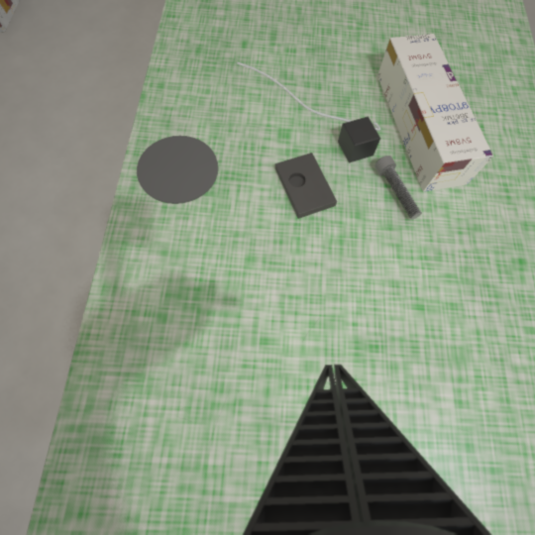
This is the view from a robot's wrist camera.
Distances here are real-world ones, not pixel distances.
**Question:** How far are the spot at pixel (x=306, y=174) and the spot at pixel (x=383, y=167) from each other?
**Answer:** 100mm

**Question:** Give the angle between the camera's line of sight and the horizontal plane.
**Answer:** 70°

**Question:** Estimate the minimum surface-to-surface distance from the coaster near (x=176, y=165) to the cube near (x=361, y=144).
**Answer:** 166mm

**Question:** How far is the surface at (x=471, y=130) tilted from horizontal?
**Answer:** 0°

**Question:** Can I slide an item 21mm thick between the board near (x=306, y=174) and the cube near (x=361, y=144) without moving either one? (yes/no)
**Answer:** yes

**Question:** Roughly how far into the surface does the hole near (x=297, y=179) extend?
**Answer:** 8mm

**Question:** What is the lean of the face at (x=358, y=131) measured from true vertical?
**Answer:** 90°

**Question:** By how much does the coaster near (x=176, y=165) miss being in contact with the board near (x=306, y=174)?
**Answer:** 74mm

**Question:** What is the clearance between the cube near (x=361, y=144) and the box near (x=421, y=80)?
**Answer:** 50mm

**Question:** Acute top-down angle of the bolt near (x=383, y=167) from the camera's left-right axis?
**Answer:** 67°

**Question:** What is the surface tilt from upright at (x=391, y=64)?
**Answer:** 0°

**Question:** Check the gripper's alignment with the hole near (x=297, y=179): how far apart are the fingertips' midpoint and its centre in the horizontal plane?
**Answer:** 247mm

